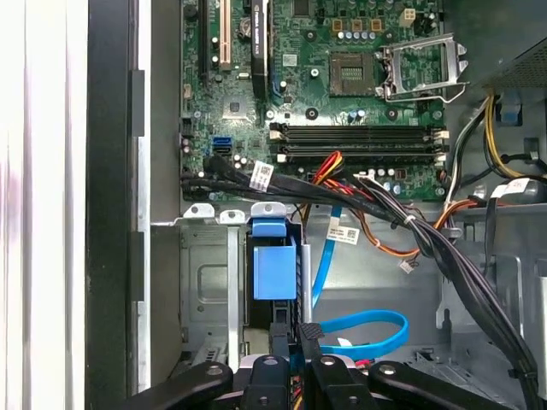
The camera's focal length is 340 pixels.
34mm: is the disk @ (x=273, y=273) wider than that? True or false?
False.
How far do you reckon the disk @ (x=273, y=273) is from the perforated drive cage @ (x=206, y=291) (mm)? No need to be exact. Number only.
169
